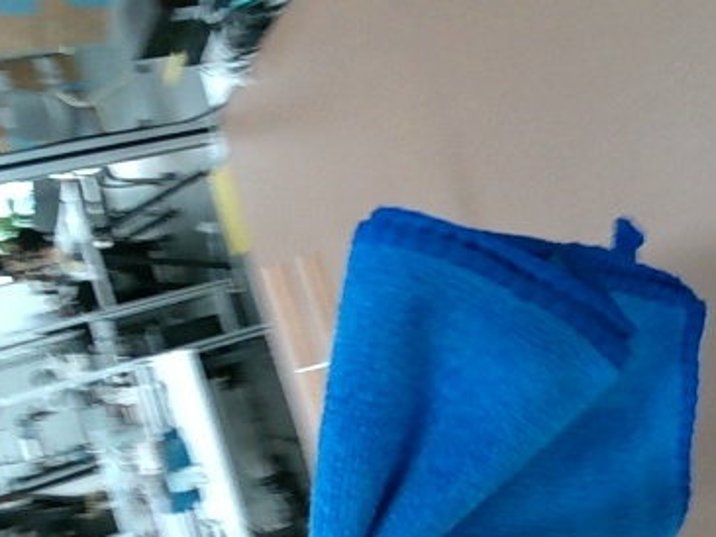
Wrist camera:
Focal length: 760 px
the surface at (x=30, y=151) z-depth: 1251 millimetres.
viewer distance to the surface at (x=662, y=212): 514 millimetres.
depth order the surface at (x=234, y=42) vs the surface at (x=654, y=271) - farther: The surface at (x=234, y=42).
camera-to-surface at (x=452, y=79) distance: 700 millimetres.
d(the surface at (x=30, y=151), the surface at (x=234, y=42)): 379 millimetres.
